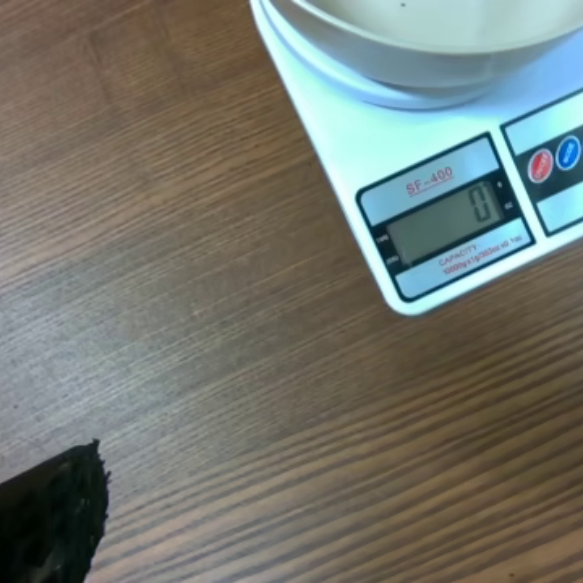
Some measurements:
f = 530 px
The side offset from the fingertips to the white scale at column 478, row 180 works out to 0.052 metres to the right.
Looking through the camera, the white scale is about 0.238 metres away.
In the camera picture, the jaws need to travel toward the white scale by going up.
